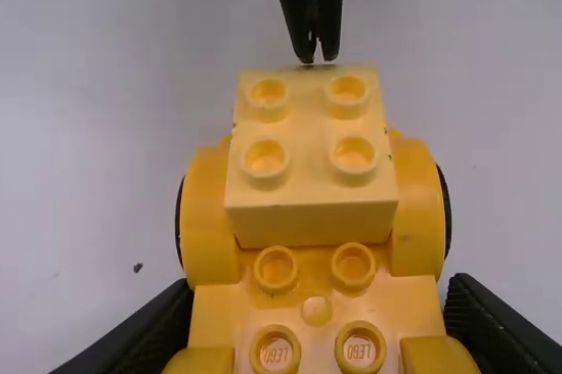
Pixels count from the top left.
- whats the distance gripper tips -> the pale yellow block
Report lengths in meters.
= 0.039
